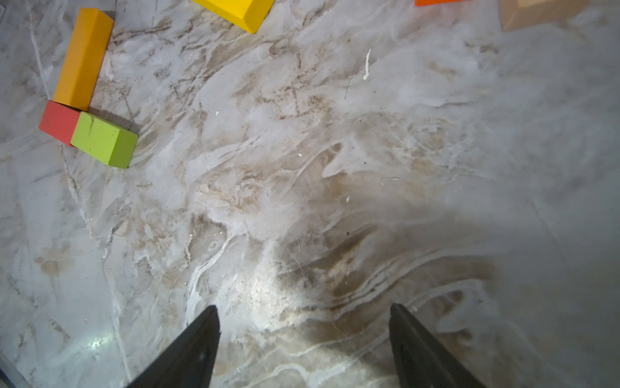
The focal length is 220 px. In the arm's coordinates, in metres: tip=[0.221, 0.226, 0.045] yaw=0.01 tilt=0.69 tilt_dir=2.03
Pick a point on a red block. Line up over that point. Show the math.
Red block: at (59, 122)
Where the gripper would land: (325, 296)
Gap right in the picture ≈ -0.253 m
Gap up in the picture ≈ 0.128 m
Picture right, in the arm's axes = (cos(yaw), sin(yaw)) = (cos(0.01), sin(0.01)) = (1.000, 0.010)
Picture up, in the arm's axes = (-sin(yaw), cos(yaw)) = (-0.010, 1.000)
Move = gap right · picture right + gap up · picture up = -0.253 · (1.000, 0.010) + 0.128 · (-0.010, 1.000) = (-0.254, 0.125) m
Goal = tip + move = (0.221, 0.226) + (-0.254, 0.125) = (-0.033, 0.351) m
Distance to move = √((-0.254)² + 0.125²) = 0.283 m
Lined up before moving (within 0.02 m)? 0.283 ≥ 0.02, so no
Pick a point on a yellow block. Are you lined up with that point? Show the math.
Yellow block: at (93, 23)
Where the gripper would land: (325, 296)
Gap right in the picture ≈ -0.217 m
Gap up in the picture ≈ 0.213 m
Picture right, in the arm's axes = (cos(yaw), sin(yaw)) = (cos(0.01), sin(0.01)) = (1.000, 0.010)
Picture up, in the arm's axes = (-sin(yaw), cos(yaw)) = (-0.010, 1.000)
Move = gap right · picture right + gap up · picture up = -0.217 · (1.000, 0.010) + 0.213 · (-0.010, 1.000) = (-0.219, 0.211) m
Goal = tip + move = (0.221, 0.226) + (-0.219, 0.211) = (0.002, 0.437) m
Distance to move = √((-0.219)² + 0.211²) = 0.304 m
Lined up (within 0.02 m)? 0.304 ≥ 0.02, so no
